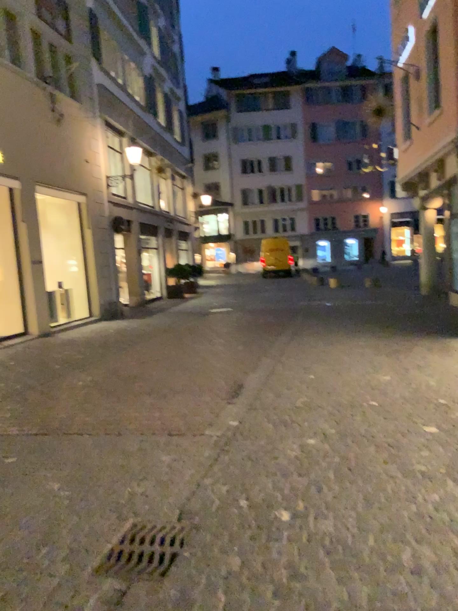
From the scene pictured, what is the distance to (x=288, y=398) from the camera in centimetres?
465

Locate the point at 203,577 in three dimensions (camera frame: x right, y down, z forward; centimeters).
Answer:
(-11, 123, 221)

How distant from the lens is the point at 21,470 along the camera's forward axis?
352cm

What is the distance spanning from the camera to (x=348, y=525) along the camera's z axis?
8.10 feet

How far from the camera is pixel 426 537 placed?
2.31 m

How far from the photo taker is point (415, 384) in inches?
182

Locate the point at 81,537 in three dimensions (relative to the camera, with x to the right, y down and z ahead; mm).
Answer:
(-760, 1232, 2584)

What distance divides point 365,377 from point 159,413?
2.05 m

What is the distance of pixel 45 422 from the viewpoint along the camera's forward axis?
15.0 feet

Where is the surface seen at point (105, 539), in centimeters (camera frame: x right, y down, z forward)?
(-63, 123, 256)

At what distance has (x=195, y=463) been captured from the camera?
3471 mm

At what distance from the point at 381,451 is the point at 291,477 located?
68 cm

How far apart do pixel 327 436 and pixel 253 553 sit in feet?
4.99

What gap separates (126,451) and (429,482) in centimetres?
213

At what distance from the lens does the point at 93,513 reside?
112 inches

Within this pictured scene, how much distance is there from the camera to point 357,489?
2852mm
